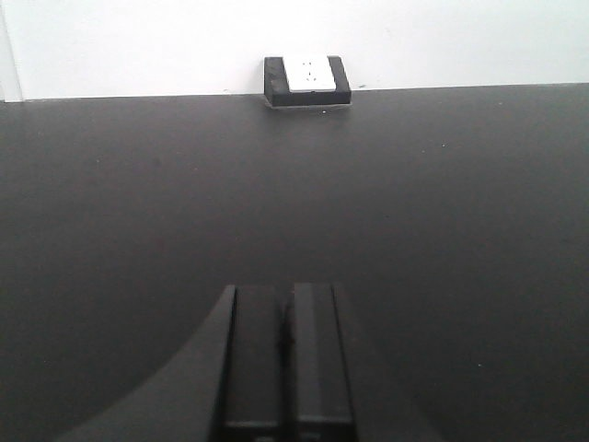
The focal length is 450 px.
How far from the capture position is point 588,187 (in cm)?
53.5

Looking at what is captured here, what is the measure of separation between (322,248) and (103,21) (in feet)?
1.92

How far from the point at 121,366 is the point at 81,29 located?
646mm

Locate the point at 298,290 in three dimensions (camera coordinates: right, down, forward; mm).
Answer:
(4, 21, 109)

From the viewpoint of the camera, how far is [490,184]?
1.755ft

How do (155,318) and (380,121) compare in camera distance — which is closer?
(155,318)

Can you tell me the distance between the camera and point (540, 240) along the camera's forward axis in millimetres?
433

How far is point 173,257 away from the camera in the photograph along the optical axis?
0.40 meters

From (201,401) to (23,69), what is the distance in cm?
84.6

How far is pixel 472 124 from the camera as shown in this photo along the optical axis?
71.8 cm

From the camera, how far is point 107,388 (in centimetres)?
27.7

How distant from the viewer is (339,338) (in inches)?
3.68

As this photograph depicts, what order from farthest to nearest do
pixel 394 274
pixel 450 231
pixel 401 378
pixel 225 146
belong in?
1. pixel 225 146
2. pixel 450 231
3. pixel 394 274
4. pixel 401 378

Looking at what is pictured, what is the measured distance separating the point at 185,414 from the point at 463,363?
0.28m

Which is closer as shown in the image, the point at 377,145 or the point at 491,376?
the point at 491,376

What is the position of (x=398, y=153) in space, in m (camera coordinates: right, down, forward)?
(0.155, -0.065, 0.614)

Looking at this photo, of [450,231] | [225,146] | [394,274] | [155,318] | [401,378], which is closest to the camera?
[401,378]

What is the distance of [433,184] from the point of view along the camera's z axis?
53.2cm

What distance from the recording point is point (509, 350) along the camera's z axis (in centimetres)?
31.2

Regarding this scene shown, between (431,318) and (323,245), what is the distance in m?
0.12

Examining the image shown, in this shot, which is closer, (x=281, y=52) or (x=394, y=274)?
(x=394, y=274)

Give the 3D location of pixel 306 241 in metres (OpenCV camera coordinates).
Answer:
(0.022, 0.037, 0.423)

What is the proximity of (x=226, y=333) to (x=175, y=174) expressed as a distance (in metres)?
0.47
